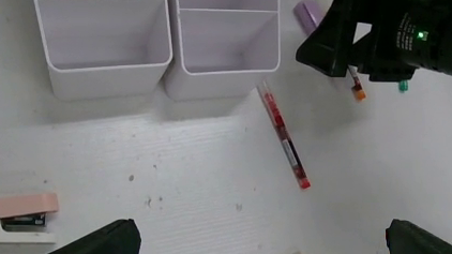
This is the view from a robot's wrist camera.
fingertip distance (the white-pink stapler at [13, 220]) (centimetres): 26.6
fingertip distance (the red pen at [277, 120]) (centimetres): 31.9
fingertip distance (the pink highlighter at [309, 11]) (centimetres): 40.8
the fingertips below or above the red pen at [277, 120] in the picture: below
